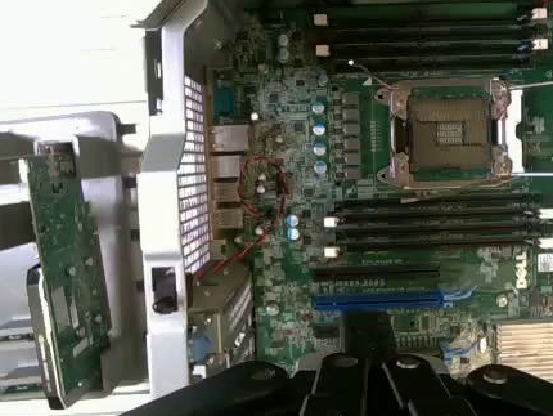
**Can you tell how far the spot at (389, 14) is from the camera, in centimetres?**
About 34 centimetres.

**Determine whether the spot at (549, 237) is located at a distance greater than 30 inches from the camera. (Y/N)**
N

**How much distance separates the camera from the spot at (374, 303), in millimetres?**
Close to 357 millimetres.

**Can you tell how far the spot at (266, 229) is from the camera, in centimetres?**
The camera is 36 centimetres from the spot at (266, 229).

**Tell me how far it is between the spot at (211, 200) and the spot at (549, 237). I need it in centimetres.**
24 centimetres

